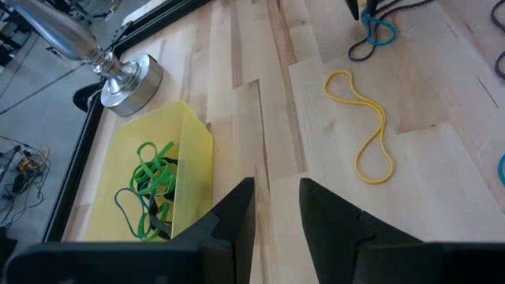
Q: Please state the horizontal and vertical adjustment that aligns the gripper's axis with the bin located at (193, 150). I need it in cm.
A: Left: 7.9 centimetres / down: 4.9 centimetres
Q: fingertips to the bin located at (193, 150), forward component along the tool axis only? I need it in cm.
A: 17.2 centimetres
